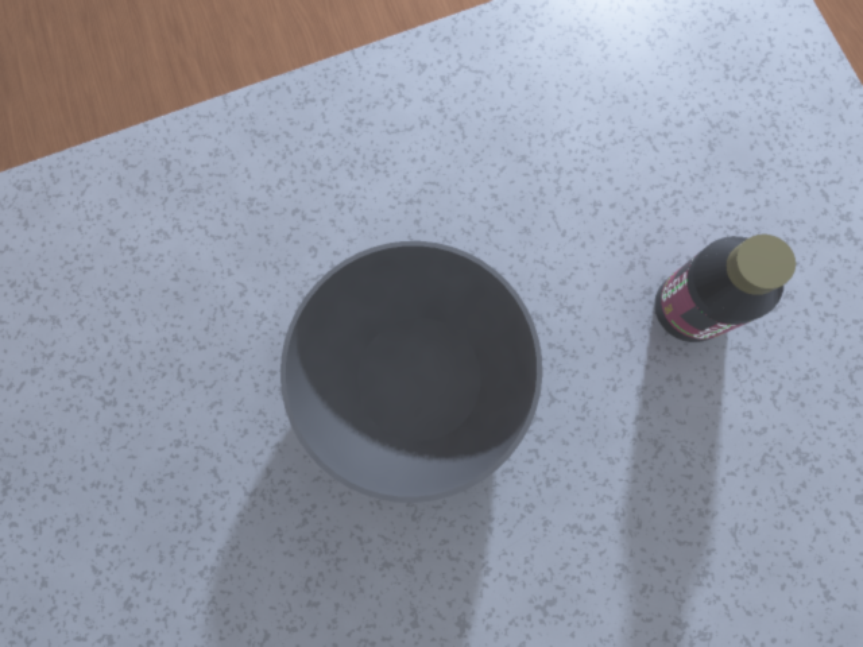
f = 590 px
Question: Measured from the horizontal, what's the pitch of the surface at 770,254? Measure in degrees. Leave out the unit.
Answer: 0

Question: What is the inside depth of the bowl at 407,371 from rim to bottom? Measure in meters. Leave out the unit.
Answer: 0.067

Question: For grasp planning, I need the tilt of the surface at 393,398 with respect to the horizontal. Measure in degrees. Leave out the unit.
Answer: 0

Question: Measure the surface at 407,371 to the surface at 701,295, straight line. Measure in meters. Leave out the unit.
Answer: 0.194

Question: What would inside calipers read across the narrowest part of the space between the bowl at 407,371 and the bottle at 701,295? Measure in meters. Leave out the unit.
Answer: 0.095

